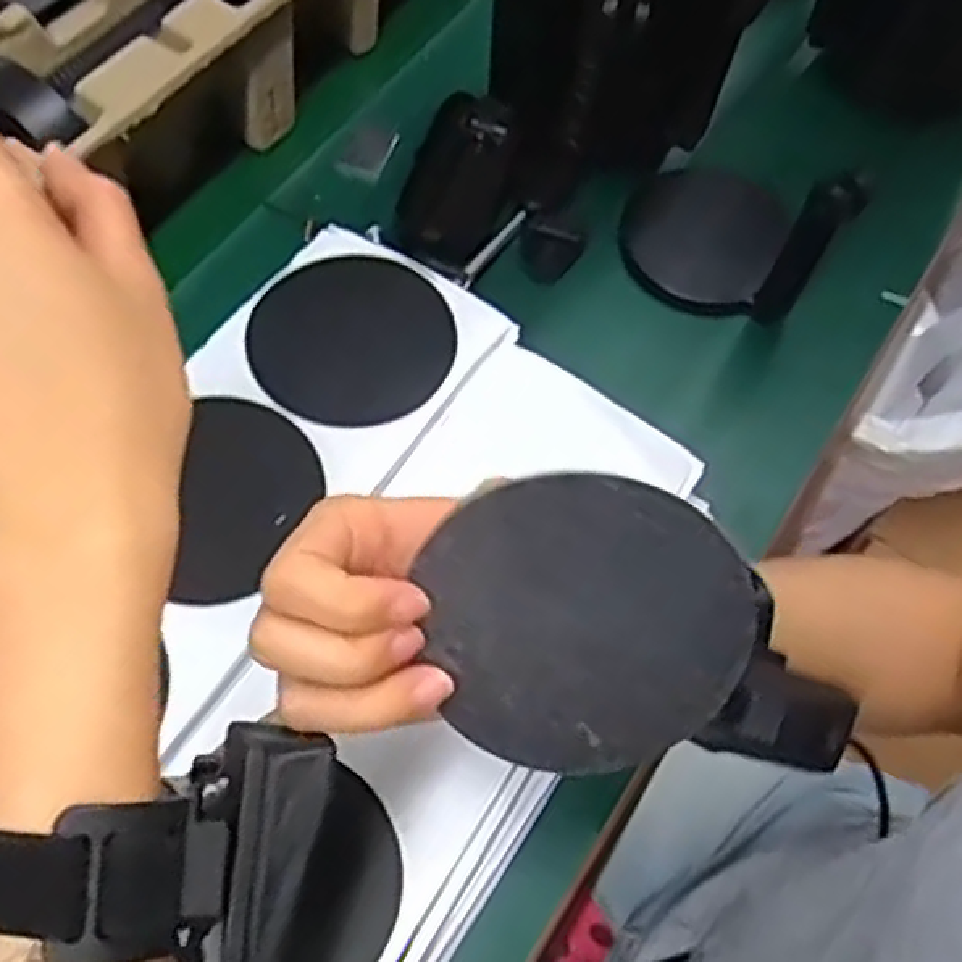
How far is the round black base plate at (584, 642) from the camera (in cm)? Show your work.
Edge pixels: (423, 622), (759, 622)
Actual span ≈ 9.3 cm
Apparent span = 759 - 423 = 336 px
Focal length ≈ 1010 px
Distance = focal length · actual span / apparent span = 1010 · 9.3 / 336 = 28.0 cm
